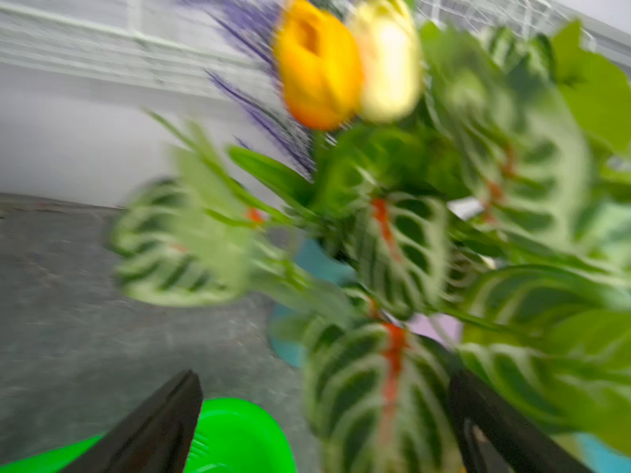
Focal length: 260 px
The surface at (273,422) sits 24.4 centimeters from the camera.
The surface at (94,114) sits 35.8 centimeters from the camera.
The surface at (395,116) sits 9.8 centimeters from the camera.
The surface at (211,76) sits 34.7 centimeters from the camera.
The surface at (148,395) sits 30.6 centimeters from the camera.
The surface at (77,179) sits 41.4 centimeters from the camera.
